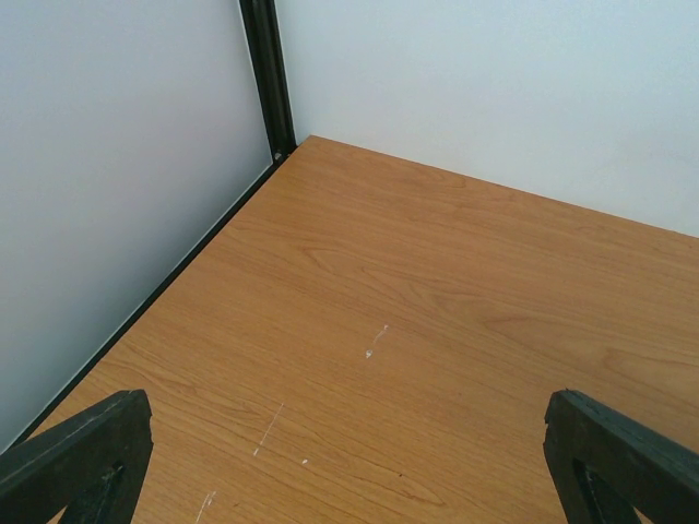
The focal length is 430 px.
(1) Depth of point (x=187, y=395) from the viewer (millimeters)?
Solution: 372 millimeters from the camera.
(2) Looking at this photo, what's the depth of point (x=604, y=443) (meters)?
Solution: I'd say 0.07 meters.
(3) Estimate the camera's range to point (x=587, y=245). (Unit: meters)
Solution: Looks like 0.47 meters.
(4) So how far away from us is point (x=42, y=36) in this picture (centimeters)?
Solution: Close to 33 centimeters.
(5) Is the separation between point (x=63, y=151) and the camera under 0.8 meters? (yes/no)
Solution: yes
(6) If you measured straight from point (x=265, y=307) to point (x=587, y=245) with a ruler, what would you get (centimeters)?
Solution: Estimated: 35 centimeters.
